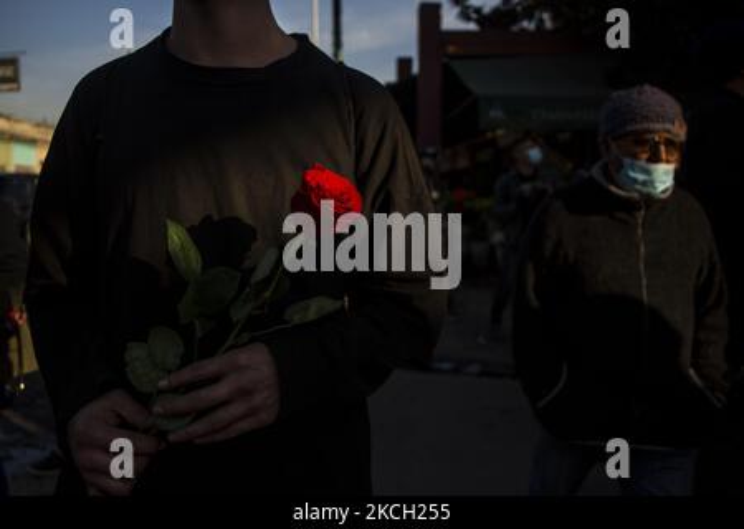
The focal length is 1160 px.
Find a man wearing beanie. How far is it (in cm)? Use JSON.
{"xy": [624, 311], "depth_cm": 264.3}
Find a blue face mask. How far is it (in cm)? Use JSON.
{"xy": [647, 177], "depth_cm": 266.4}
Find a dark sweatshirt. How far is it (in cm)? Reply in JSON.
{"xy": [228, 181], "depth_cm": 174.4}
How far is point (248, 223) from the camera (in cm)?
174.6
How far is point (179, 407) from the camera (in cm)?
159.8
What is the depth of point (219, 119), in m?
1.749
